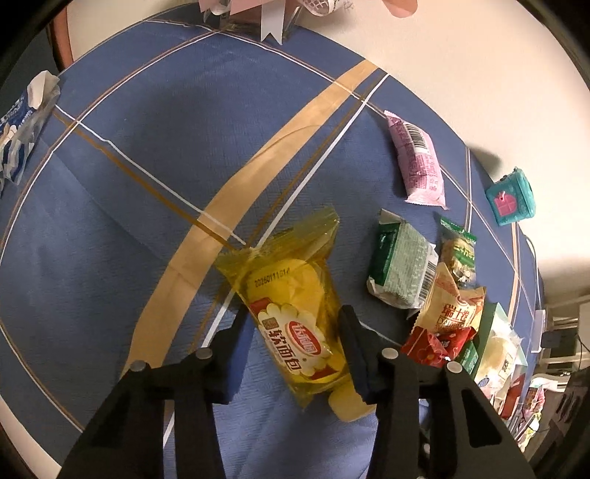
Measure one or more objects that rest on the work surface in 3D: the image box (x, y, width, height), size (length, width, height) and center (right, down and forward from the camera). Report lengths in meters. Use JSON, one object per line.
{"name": "small green snack packet", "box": [367, 209, 71, 100], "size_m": [0.069, 0.058, 0.026], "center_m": [0.085, 0.018, 0.165]}

